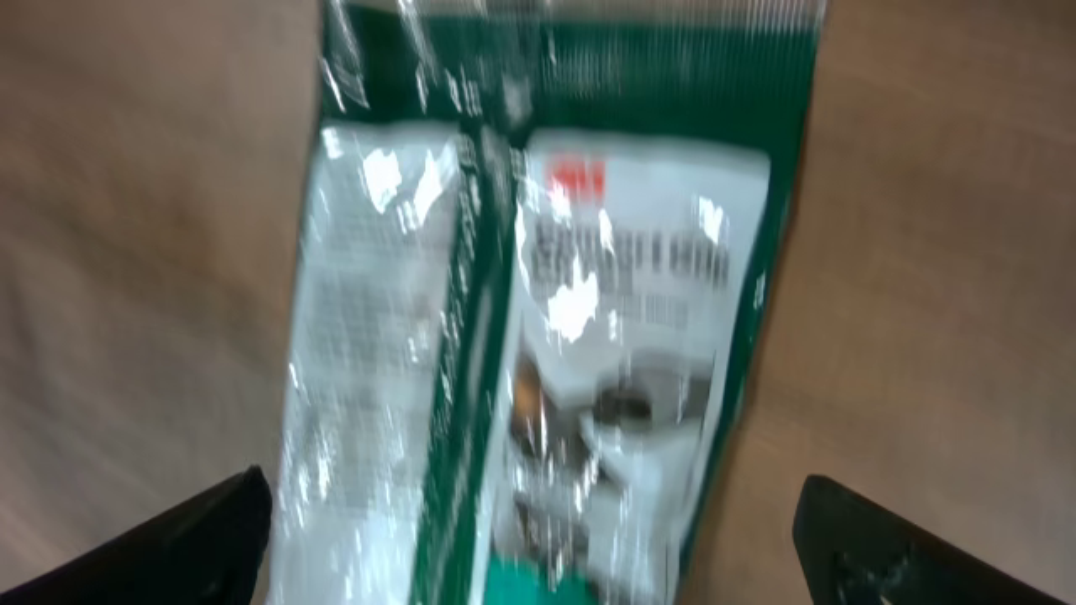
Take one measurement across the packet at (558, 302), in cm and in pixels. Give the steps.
True size ~ 13.4 cm
Edge pixels: (296, 280), (760, 320)
Apparent size = sqrt((760 - 296)**2 + (320 - 280)**2) = 466 px
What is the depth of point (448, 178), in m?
0.15
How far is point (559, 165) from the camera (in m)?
0.14
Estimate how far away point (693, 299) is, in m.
0.13
